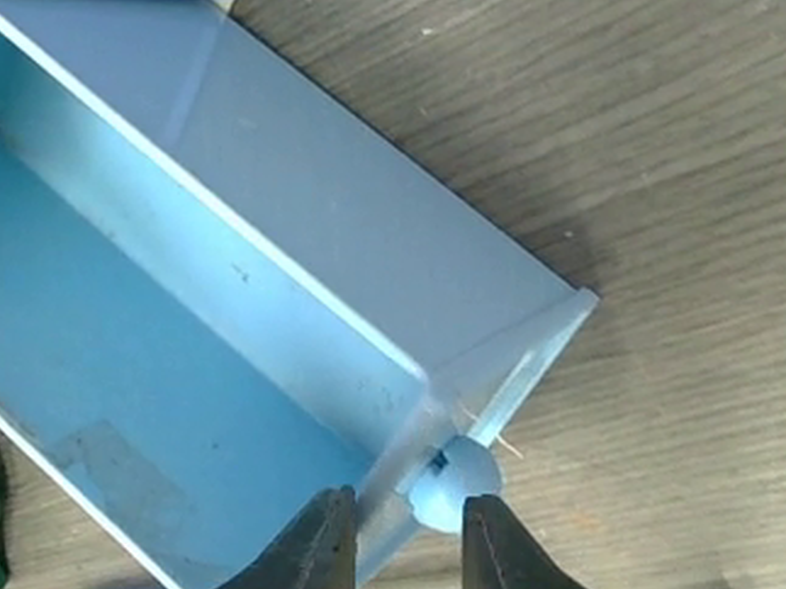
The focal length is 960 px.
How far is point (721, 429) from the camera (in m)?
0.197
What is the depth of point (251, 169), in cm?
16.4
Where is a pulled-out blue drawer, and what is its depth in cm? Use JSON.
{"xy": [166, 259], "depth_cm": 24.7}
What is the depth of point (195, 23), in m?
0.203
